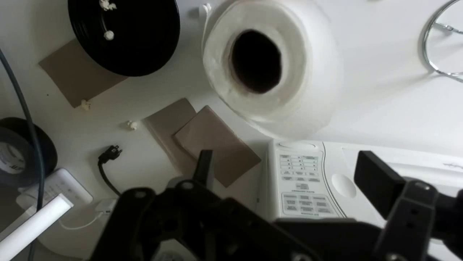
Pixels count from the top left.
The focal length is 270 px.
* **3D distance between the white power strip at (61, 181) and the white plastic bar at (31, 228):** 181mm.
